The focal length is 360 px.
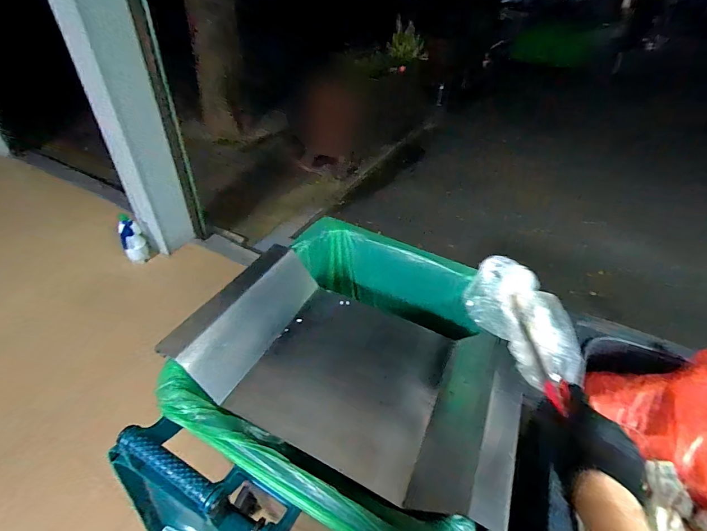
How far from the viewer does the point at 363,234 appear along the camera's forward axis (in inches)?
39.03

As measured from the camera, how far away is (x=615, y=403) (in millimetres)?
633

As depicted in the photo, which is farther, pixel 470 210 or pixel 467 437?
pixel 470 210

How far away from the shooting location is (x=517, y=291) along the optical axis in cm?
59.1

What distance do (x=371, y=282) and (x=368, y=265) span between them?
0.174 ft

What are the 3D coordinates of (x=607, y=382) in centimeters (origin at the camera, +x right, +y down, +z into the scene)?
(47.3, 21.8, 66.4)

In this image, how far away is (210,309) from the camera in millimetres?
734

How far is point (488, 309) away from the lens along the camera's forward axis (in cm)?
61.6

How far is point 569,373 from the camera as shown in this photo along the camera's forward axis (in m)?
0.522

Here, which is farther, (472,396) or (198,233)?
(198,233)

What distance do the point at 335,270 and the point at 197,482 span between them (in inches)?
25.56

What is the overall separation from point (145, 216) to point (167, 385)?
73.62 inches

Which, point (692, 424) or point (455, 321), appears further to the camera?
point (455, 321)

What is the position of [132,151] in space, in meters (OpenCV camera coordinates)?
(-1.284, -0.657, 2.060)

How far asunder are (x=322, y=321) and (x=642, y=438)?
2.022 ft

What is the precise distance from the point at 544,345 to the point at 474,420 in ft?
0.748

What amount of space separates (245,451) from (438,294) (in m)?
0.651

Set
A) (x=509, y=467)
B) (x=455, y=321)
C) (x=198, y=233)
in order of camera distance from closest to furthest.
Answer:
1. (x=509, y=467)
2. (x=455, y=321)
3. (x=198, y=233)

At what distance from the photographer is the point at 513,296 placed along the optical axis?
0.590 metres

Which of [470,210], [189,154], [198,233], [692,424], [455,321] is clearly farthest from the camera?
[198,233]

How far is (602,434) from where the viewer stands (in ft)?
1.314

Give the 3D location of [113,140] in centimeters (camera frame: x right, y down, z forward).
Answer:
(-134.3, -69.7, 198.9)

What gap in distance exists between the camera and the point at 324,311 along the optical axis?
0.855m
